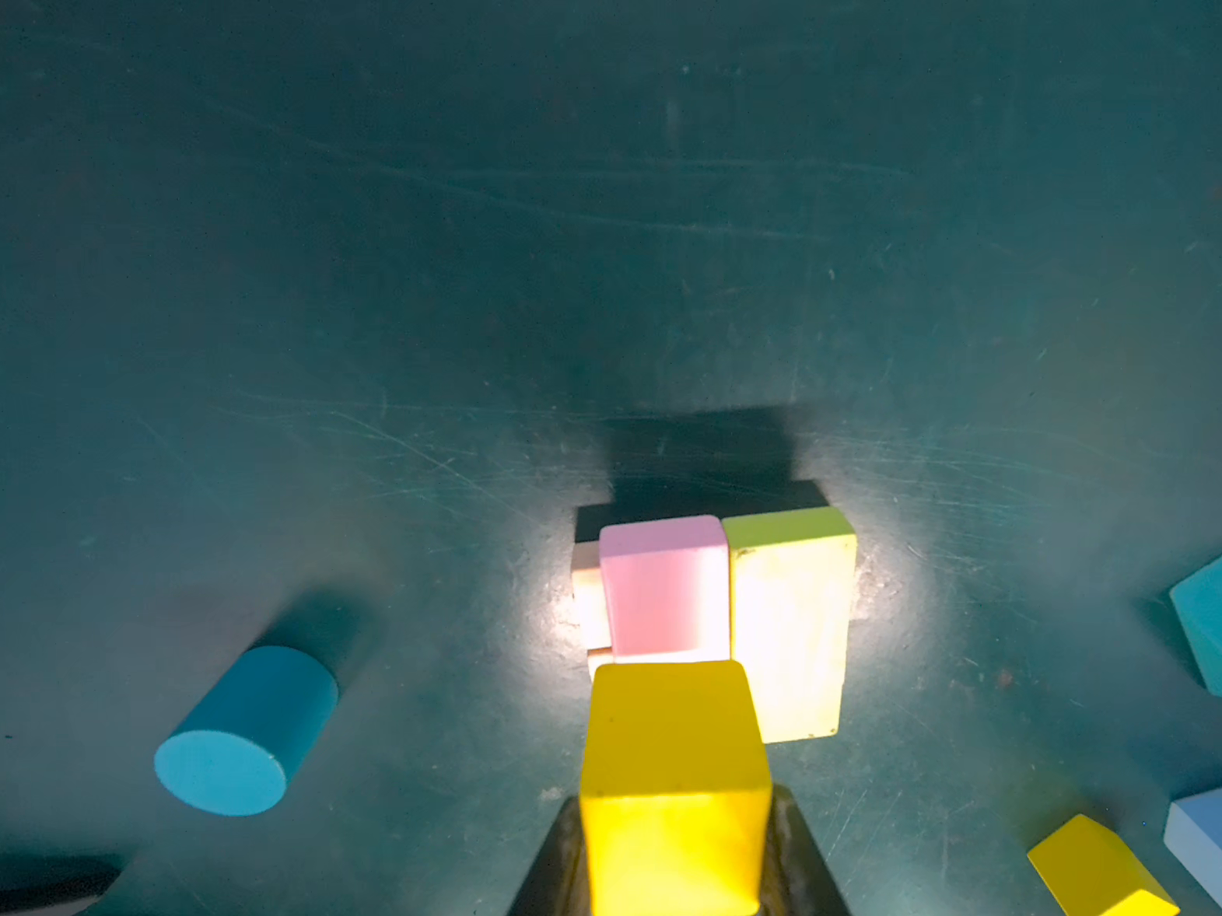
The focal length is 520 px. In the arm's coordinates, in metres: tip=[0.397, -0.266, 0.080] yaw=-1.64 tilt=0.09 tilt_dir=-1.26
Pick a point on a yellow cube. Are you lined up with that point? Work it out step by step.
Yellow cube: pixel (675, 782)
Where the gripper would land: (662, 823)
Error right in the picture ≈ 0.002 m
Error up in the picture ≈ 0.017 m
Picture right, in the arm's axes = (cos(yaw), sin(yaw)) = (cos(-1.64), sin(-1.64)) = (-0.069, -0.998)
Picture up, in the arm's axes = (-sin(yaw), cos(yaw)) = (0.998, -0.069)
Move = error right × picture right + error up × picture up = 0.002 × (-0.069, -0.998) + 0.017 × (0.998, -0.069) = (0.017, -0.003) m
New position = tip + move = (0.397, -0.266) + (0.017, -0.003) = (0.414, -0.269) m
Length of the move = √(0.017² + (-0.003)²) = 0.017 m
Lined up (within 0.02 m)? 0.017 < 0.02, so yes
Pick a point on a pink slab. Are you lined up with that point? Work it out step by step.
Pink slab: pixel (665, 561)
Where the gripper would land: (662, 823)
Error right in the picture ≈ 0.004 m
Error up in the picture ≈ 0.026 m
Picture right, in the arm's axes = (cos(yaw), sin(yaw)) = (cos(-1.64), sin(-1.64)) = (-0.069, -0.998)
Picture up, in the arm's axes = (-sin(yaw), cos(yaw)) = (0.998, -0.069)
Move = error right × picture right + error up × picture up = 0.004 × (-0.069, -0.998) + 0.026 × (0.998, -0.069) = (0.026, -0.006) m
New position = tip + move = (0.397, -0.266) + (0.026, -0.006) = (0.423, -0.272) m
Length of the move = √(0.026² + (-0.006)²) = 0.027 m
Lined up (within 0.02 m)? 0.027 ≥ 0.02, so no
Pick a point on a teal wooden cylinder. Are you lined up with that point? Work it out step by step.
Teal wooden cylinder: pixel (229, 760)
Where the gripper would land: (662, 823)
Error right in the picture ≈ -0.107 m
Error up in the picture ≈ -0.021 m (measured in the arm's xy plane; from this camera angle, the point appears above the landing spot)
Picture right, in the arm's axes = (cos(yaw), sin(yaw)) = (cos(-1.64), sin(-1.64)) = (-0.069, -0.998)
Picture up, in the arm's axes = (-sin(yaw), cos(yaw)) = (0.998, -0.069)
Move = error right × picture right + error up × picture up = -0.107 × (-0.069, -0.998) + (-0.021) × (0.998, -0.069) = (-0.014, 0.108) m
New position = tip + move = (0.397, -0.266) + (-0.014, 0.108) = (0.383, -0.158) m
Length of the move = √((-0.014)² + 0.108²) = 0.109 m
Lined up (within 0.02 m)? 0.109 ≥ 0.02, so no
